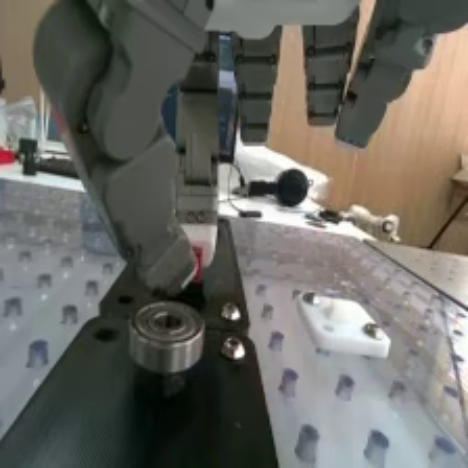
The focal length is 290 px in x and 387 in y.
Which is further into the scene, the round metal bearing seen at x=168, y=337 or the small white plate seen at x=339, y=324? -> The small white plate
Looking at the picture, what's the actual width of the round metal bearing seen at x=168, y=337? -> Roughly 2.2 cm
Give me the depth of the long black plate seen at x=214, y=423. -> Roughly 8.2 cm
